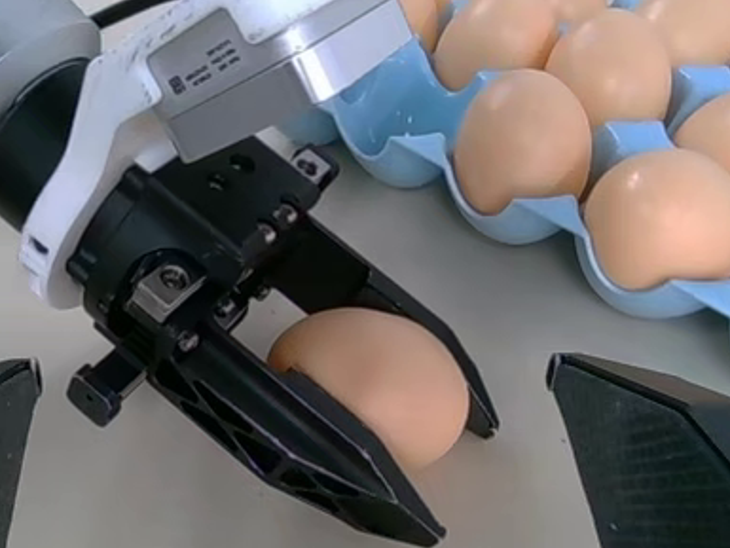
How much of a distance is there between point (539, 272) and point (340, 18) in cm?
14.9

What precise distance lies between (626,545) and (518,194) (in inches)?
5.64

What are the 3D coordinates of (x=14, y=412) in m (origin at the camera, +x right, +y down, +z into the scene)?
(-0.045, 0.018, 0.089)

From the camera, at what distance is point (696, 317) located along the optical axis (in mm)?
242

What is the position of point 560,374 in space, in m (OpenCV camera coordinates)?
(0.027, 0.015, 0.110)

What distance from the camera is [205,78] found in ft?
0.41

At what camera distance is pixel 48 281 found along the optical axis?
0.15 meters

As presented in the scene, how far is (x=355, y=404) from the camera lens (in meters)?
0.16

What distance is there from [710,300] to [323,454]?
107 millimetres

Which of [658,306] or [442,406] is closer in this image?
[442,406]

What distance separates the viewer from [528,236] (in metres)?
0.23

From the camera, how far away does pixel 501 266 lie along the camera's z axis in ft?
0.83

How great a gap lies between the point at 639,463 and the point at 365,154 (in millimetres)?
174

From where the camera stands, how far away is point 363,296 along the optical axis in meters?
0.20

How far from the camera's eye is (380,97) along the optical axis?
264mm

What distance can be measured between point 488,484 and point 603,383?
4.06 inches

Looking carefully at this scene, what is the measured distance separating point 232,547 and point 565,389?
0.326 feet

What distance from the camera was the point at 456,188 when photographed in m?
0.23

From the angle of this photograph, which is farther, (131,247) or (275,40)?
(131,247)

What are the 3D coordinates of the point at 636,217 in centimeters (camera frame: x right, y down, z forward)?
(6.7, -1.4, 20.0)

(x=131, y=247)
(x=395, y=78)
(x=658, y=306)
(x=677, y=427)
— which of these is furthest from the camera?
(x=395, y=78)

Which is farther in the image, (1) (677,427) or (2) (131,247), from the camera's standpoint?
(2) (131,247)

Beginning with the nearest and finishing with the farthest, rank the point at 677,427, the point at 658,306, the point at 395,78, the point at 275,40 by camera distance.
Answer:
the point at 677,427
the point at 275,40
the point at 658,306
the point at 395,78
